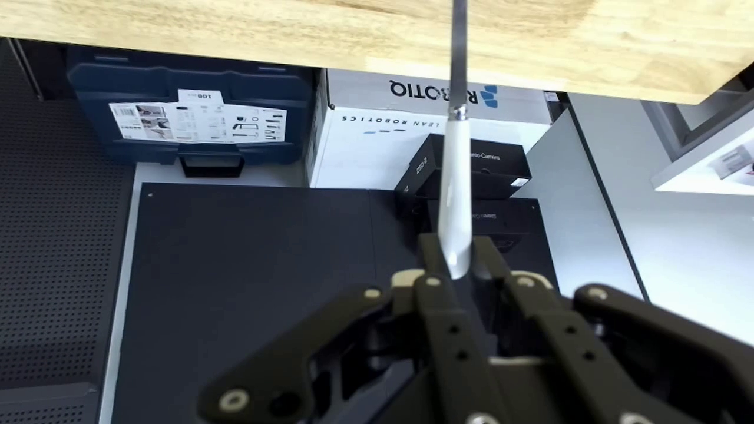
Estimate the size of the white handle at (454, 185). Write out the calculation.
Physical size ≈ 5.9 cm
Edge pixels: (454, 120), (454, 278)
Size in the image = 278 - 120 = 158 px
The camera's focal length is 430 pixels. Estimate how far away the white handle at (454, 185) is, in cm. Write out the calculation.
Distance from the camera = focal length * physical size / size in the image = 430 * 5.9 / 158 = 16.1 cm
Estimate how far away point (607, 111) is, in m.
1.363
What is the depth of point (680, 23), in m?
0.437
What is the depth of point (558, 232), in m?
1.104
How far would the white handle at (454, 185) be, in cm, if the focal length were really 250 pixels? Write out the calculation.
Distance from the camera = focal length * physical size / size in the image = 250 * 5.9 / 158 = 9.3 cm
